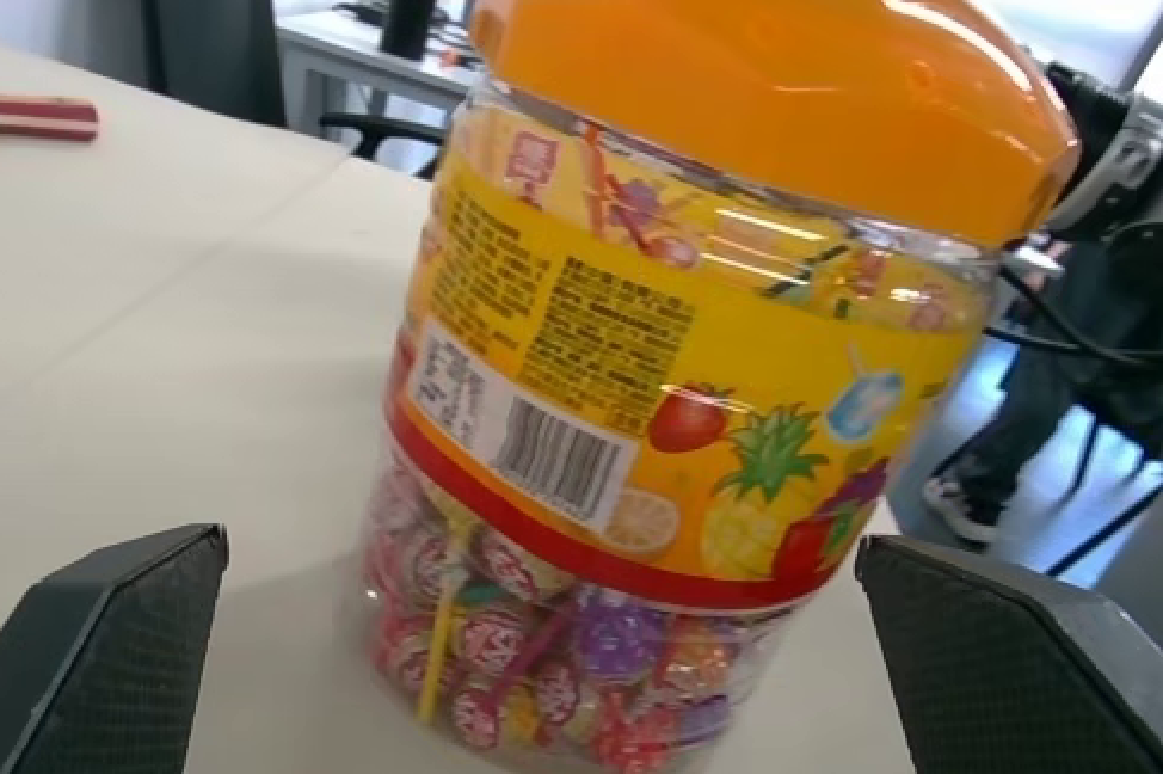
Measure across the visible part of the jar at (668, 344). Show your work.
Real size ≈ 11.5 cm
Edge pixels: (409, 283), (934, 408)
Size in the image = √((934 - 409)² + (408 - 283)²) = 540 px
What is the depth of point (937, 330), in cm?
17.6
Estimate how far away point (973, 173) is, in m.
0.156
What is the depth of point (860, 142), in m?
0.151
